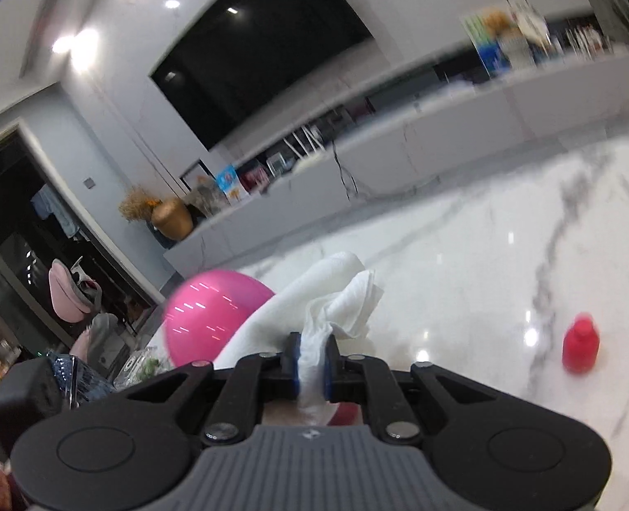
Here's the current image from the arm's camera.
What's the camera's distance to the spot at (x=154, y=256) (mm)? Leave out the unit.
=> 2524
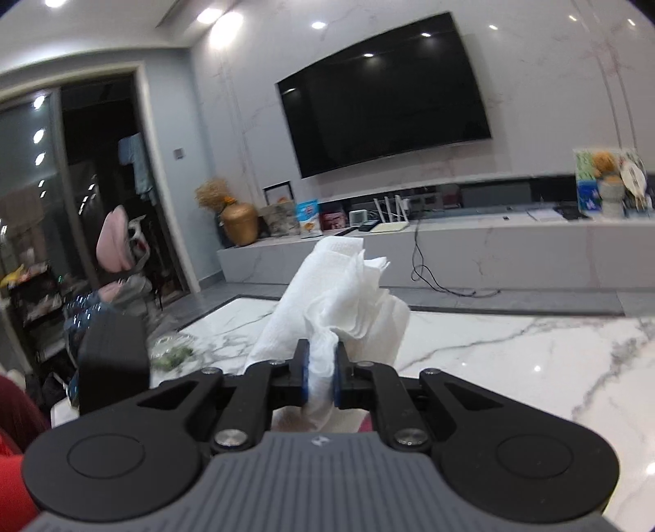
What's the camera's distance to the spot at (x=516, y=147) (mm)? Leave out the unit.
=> 1181
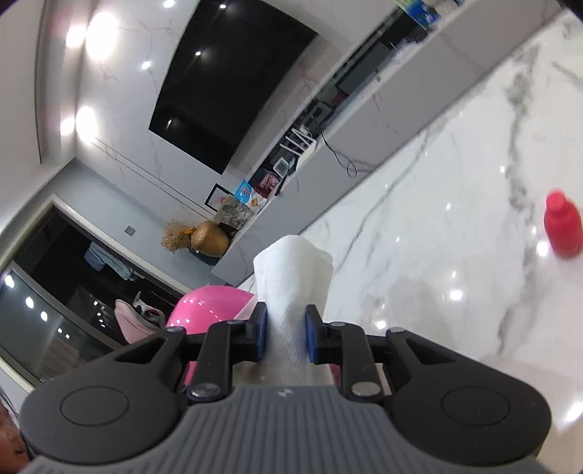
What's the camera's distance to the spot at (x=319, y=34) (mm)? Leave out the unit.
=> 1134
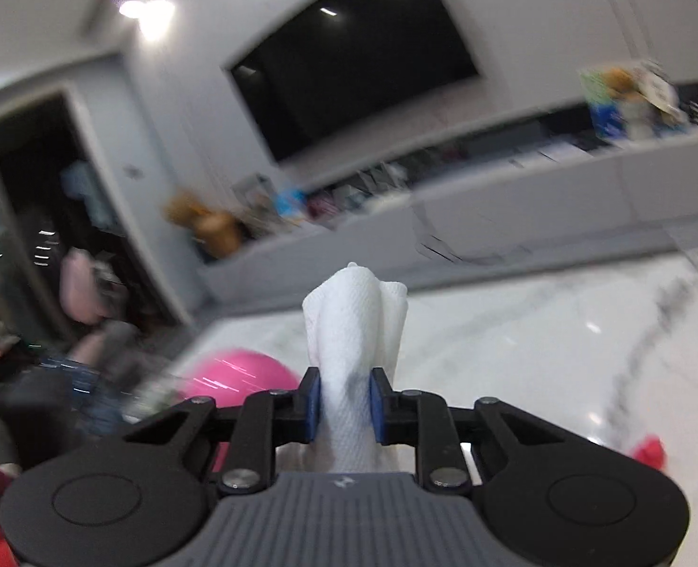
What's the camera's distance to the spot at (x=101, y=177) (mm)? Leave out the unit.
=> 2142
